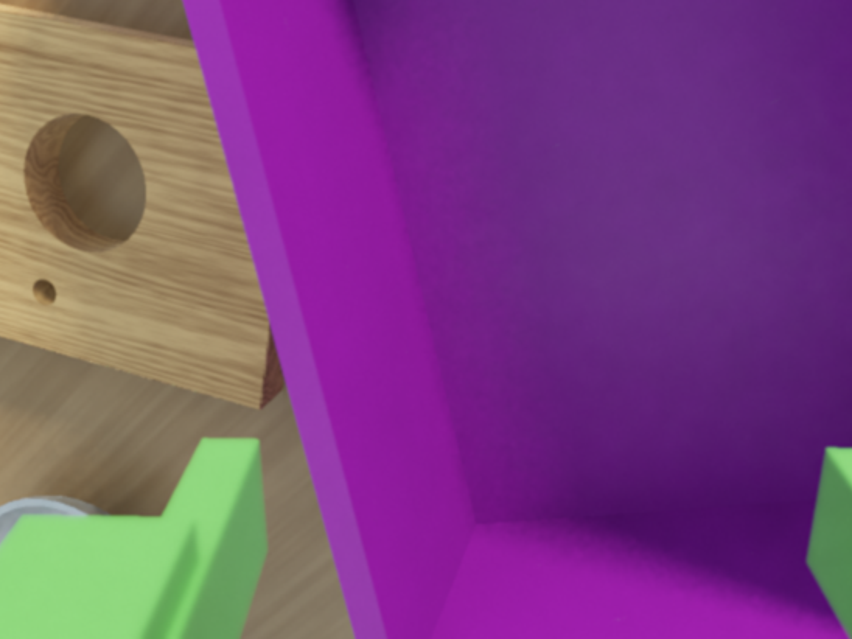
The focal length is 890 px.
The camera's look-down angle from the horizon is 67 degrees.
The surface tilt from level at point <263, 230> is 0 degrees.
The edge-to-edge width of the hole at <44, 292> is 0.010 metres.
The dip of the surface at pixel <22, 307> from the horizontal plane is 0 degrees.
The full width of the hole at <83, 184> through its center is 0.050 metres.
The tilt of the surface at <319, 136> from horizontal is 90 degrees.
